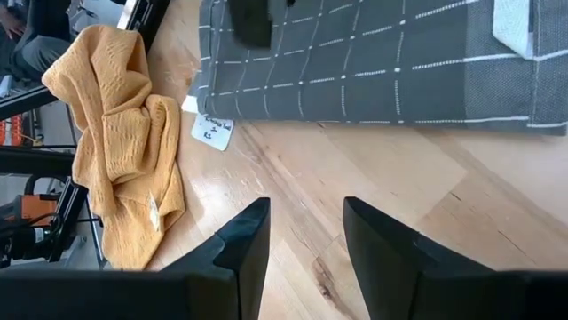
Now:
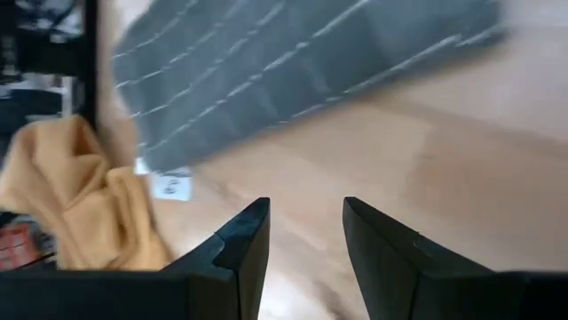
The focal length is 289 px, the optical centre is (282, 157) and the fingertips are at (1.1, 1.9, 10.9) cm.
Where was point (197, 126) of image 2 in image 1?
[266, 94]
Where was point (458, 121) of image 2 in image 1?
[493, 179]
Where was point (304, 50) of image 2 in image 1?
[398, 75]
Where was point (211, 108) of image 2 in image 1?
[289, 85]
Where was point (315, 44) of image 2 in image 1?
[410, 74]
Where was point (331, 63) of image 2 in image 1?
[415, 95]
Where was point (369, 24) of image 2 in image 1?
[464, 79]
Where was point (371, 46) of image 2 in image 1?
[457, 97]
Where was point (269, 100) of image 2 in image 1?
[344, 100]
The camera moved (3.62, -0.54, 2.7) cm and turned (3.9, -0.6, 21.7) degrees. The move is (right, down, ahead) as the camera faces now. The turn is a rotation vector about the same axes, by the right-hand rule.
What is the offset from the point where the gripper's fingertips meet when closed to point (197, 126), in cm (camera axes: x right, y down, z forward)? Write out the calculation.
Match in image 1: (266, 94)
Lens distortion: small
With the camera's turn undone = (266, 94) rotated by (-3.9, 0.6, -21.7) degrees = (251, 124)
Parallax in x = 251 - 197 = 54 px
Pixels from centre = 251 - 282 = -31 px
Depth = (focal length * move right - pixels from centre * move ahead) / parallax = (289 * 3.62 - (-31) * 2.7) / 54 = (1046.18 - (-83.7)) / 54 = 1129.88 / 54 = 20.9 cm
Right of the camera = (x - centre x) * depth / focal length = (197 - 282) * 20.9 / 289 = -6.1 cm
Down from the camera = (y - centre y) * depth / focal length = (126 - 157) * 20.9 / 289 = -2.2 cm
From the fingertips = (right, down, depth) - fingertips = (-6.1, -2.2, 20.9) - (1.1, 1.9, 10.9) = (-7.2, -4.1, 10.0) cm
Would closing now pinch that exact spot? no
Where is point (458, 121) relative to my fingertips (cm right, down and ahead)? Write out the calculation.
Match in image 1: (493, 179)
Lens distortion: small
With the camera's turn undone = (493, 179) rotated by (-3.9, 0.6, -21.7) degrees = (494, 118)
Parallax in x = 494 - 458 = 36 px
Pixels from centre = 494 - 282 = 212 px
Depth = (focal length * move right - pixels from centre * move ahead) / parallax = (289 * 3.62 - 212 * 2.7) / 36 = (1046.18 - 572.4) / 36 = 473.78 / 36 = 13.2 cm
Right of the camera = (x - centre x) * depth / focal length = (458 - 282) * 13.2 / 289 = 8.0 cm
Down from the camera = (y - centre y) * depth / focal length = (121 - 157) * 13.2 / 289 = -1.6 cm
From the fingertips = (right, down, depth) - fingertips = (8.0, -1.6, 13.2) - (1.1, 1.9, 10.9) = (6.9, -3.5, 2.3) cm
Would closing now pinch that exact spot? no
